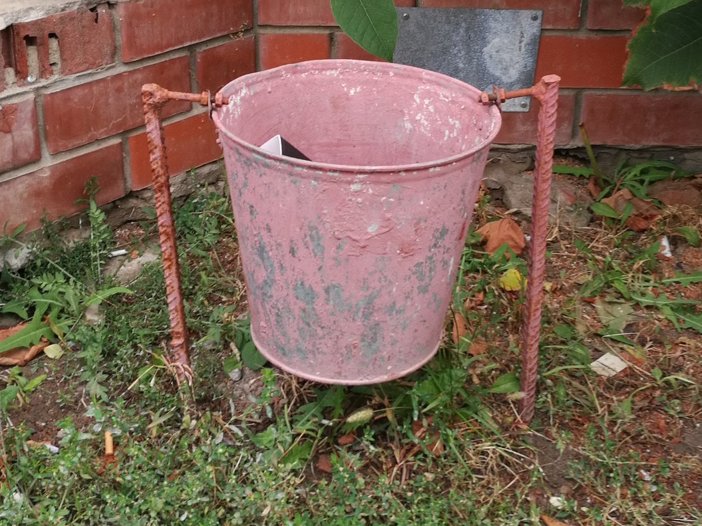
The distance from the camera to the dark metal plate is 1.96m.
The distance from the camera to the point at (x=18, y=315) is 1.76m.
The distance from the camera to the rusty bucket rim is 1.62m.
